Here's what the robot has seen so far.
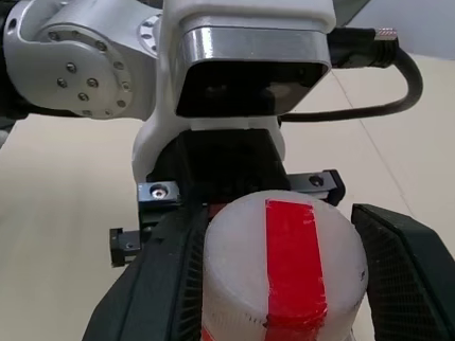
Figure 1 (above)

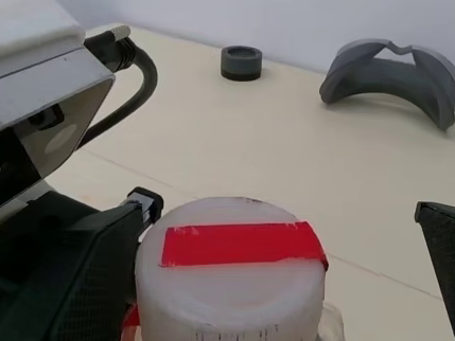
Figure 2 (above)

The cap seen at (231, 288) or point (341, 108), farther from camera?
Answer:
That would be point (341, 108).
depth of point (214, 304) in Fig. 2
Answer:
Estimated at 81 millimeters.
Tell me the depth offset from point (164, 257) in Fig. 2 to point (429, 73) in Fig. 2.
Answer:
I'd say 375 millimeters.
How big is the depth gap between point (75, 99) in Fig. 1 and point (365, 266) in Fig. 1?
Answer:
It's 130 millimeters deeper.
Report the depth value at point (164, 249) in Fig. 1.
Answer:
I'd say 73 millimeters.
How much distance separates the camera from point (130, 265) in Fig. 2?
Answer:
Approximately 81 millimeters.
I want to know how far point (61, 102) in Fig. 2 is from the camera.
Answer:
About 92 millimeters.
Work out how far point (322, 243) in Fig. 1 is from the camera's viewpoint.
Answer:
87 millimeters from the camera.
